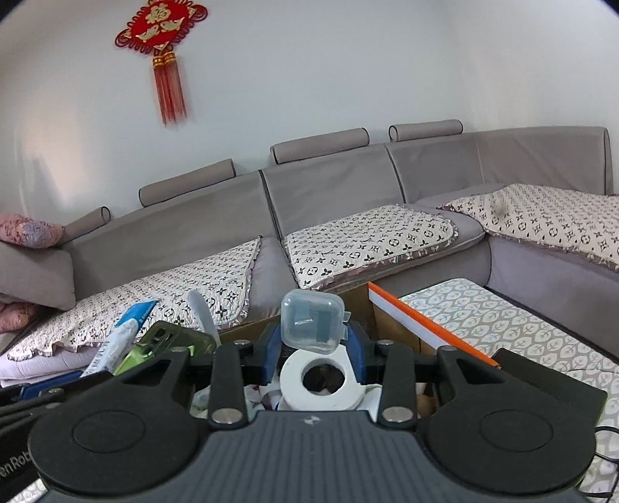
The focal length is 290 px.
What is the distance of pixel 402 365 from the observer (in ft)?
0.25

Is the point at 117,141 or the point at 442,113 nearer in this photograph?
the point at 117,141

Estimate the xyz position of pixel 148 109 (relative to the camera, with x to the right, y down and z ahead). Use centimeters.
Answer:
(-73.2, -68.0, 97.6)

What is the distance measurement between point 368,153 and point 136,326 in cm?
122.0

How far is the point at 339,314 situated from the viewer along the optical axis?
10.3 cm

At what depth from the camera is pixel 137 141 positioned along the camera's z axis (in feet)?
3.29

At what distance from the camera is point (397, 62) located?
1141 mm

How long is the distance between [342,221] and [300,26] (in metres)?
0.97

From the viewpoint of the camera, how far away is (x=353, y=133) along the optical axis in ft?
3.81

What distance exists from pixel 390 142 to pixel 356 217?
0.47 metres

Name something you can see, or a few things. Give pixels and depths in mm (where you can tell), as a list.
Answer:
- small clear plastic case (313, 321)
- worktop (503, 321): 241 mm

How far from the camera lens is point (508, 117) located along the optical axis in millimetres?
1044

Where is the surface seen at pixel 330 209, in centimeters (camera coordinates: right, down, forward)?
(5.9, -22.5, 117.2)

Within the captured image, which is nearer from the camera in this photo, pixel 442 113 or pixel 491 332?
pixel 491 332

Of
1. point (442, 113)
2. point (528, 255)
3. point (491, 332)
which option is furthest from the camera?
point (442, 113)

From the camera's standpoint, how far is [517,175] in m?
1.04

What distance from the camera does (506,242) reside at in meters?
0.67

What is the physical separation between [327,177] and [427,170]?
0.48m
